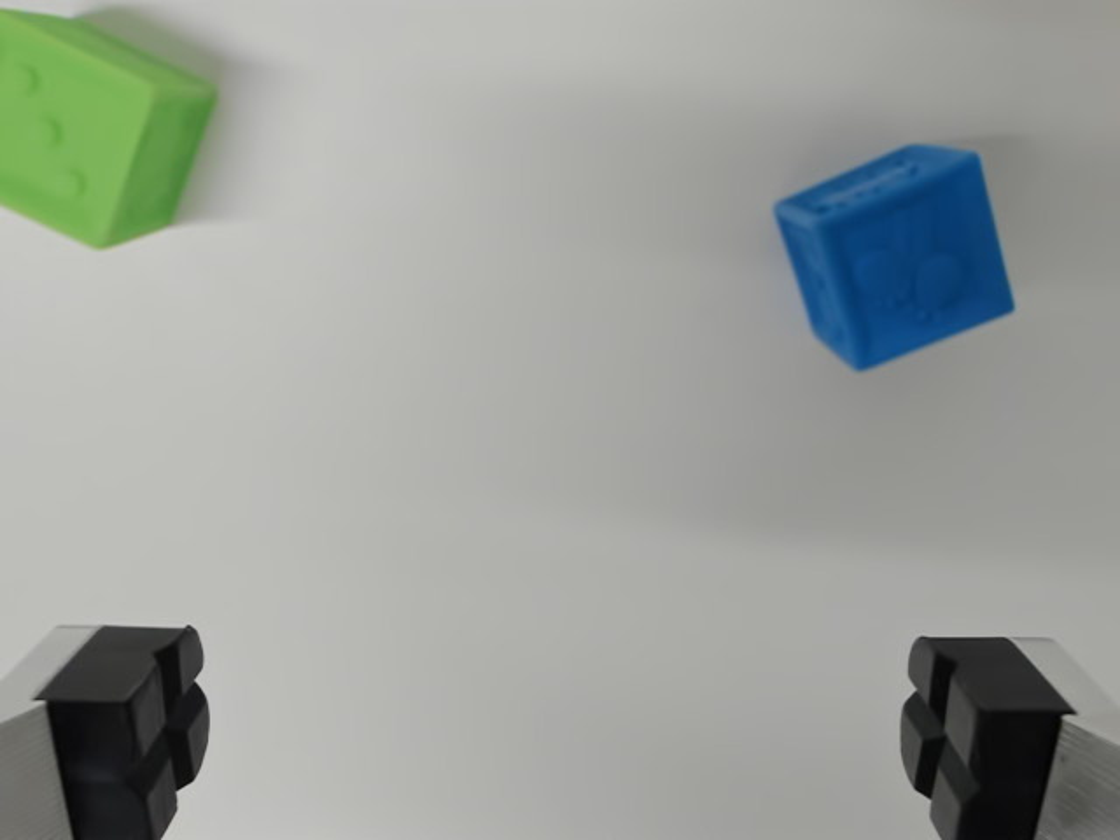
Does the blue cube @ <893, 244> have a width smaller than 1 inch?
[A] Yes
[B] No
B
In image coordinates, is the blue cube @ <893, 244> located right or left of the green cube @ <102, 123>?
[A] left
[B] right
B
